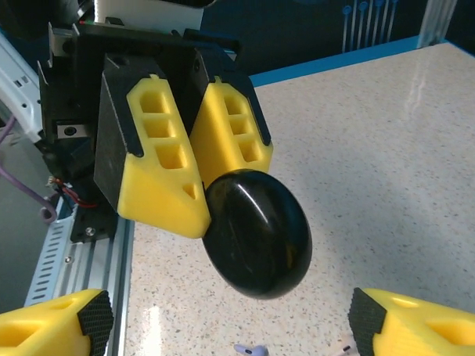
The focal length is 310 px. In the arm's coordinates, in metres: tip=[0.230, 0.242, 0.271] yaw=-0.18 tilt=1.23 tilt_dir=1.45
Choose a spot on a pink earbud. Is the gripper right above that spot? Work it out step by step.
Pink earbud: at (339, 352)
Spot straight below the gripper: below the picture
Offset right in the picture ≈ 0.070 m
Offset up in the picture ≈ 0.055 m
Picture right, in the arm's axes = (cos(yaw), sin(yaw)) = (cos(-0.18), sin(-0.18)) = (0.984, -0.179)
Picture up, in the arm's axes = (-sin(yaw), cos(yaw)) = (0.179, 0.984)
Move = offset right × picture right + offset up × picture up = 0.070 × (0.984, -0.179) + 0.055 × (0.179, 0.984) = (0.079, 0.042) m
Goal = tip + move = (0.230, 0.242) + (0.079, 0.042) = (0.309, 0.284) m
Length of the move = √(0.079² + 0.042²) = 0.089 m
Lined up (within 0.02 m)? 0.089 ≥ 0.02, so no
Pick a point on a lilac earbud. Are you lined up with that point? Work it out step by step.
Lilac earbud: at (252, 353)
Spot straight below the gripper: below the picture
Offset right in the picture ≈ -0.017 m
Offset up in the picture ≈ 0.058 m
Picture right, in the arm's axes = (cos(yaw), sin(yaw)) = (cos(-0.18), sin(-0.18)) = (0.984, -0.179)
Picture up, in the arm's axes = (-sin(yaw), cos(yaw)) = (0.179, 0.984)
Move = offset right × picture right + offset up × picture up = -0.017 × (0.984, -0.179) + 0.058 × (0.179, 0.984) = (-0.006, 0.060) m
Goal = tip + move = (0.230, 0.242) + (-0.006, 0.060) = (0.224, 0.302) m
Length of the move = √((-0.006)² + 0.060²) = 0.060 m
Lined up (within 0.02 m)? 0.060 ≥ 0.02, so no
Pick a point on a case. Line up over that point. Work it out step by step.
Case: at (257, 233)
Spot straight below the gripper: below the picture
Offset right in the picture ≈ 0.010 m
Offset up in the picture ≈ 0.019 m
Picture right, in the arm's axes = (cos(yaw), sin(yaw)) = (cos(-0.18), sin(-0.18)) = (0.984, -0.179)
Picture up, in the arm's axes = (-sin(yaw), cos(yaw)) = (0.179, 0.984)
Move = offset right × picture right + offset up × picture up = 0.010 × (0.984, -0.179) + 0.019 × (0.179, 0.984) = (0.013, 0.017) m
Goal = tip + move = (0.230, 0.242) + (0.013, 0.017) = (0.243, 0.259) m
Length of the move = √(0.013² + 0.017²) = 0.021 m
Lined up before the move (within 0.02 m)? 0.021 ≥ 0.02, so no
